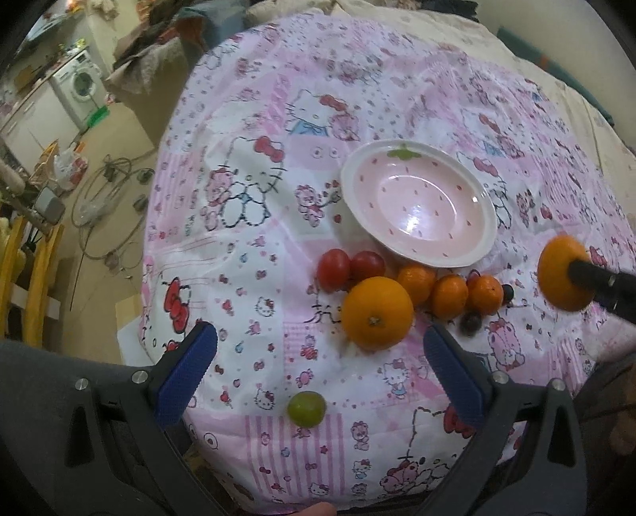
### Tell me if the surface at column 512, row 367 is nearer to the camera than 40cm. Yes or no?
yes

### At what distance from the camera does the surface at column 360, row 79 appear? Report lengths in cm.
39.2cm

### The surface at column 378, row 72 vs the surface at column 476, row 276: how much deeper into the scene is the first? Report lengths in cm.
17.0cm

### Need the farther of the surface at column 115, row 258 and the surface at column 254, row 283 from the camera.
the surface at column 115, row 258

### How far is the surface at column 239, row 230 from where the picture was taken? Report lengths in cm.
23.4cm

